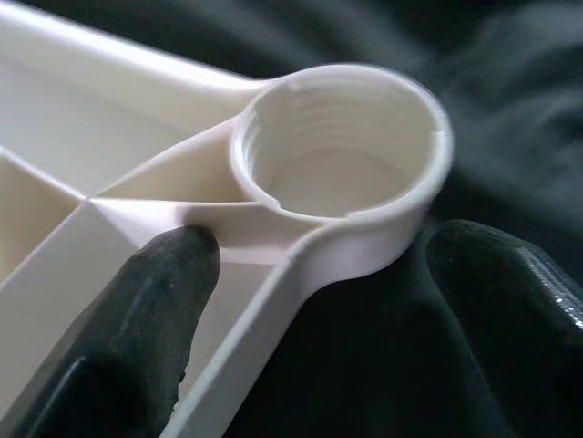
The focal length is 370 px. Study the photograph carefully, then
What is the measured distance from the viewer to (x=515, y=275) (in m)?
0.066

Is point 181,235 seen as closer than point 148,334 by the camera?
No

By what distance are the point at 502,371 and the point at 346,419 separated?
0.123ft

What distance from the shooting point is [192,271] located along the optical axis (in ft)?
0.256

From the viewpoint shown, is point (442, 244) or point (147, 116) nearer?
point (442, 244)

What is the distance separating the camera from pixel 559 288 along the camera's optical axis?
0.200 feet

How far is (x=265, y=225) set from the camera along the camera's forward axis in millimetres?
89

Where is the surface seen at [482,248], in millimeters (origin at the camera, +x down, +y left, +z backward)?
(6, -38, -75)

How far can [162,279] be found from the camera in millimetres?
68

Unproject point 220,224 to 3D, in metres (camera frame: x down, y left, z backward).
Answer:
(0.002, 0.018, -0.092)

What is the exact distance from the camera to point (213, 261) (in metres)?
0.086

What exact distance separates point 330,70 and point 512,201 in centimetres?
7.0

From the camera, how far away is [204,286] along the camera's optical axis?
0.083 m

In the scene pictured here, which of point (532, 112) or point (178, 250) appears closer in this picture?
point (178, 250)

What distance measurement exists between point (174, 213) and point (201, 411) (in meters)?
0.048

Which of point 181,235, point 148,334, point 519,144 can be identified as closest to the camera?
point 148,334

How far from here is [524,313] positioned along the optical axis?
0.208ft

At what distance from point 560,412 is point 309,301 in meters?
0.062

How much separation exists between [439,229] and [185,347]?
0.210 ft

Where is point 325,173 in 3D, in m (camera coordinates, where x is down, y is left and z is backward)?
(-0.014, -0.010, -0.120)

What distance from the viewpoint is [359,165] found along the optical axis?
11.9cm

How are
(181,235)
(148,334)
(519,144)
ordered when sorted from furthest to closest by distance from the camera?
(519,144) → (181,235) → (148,334)
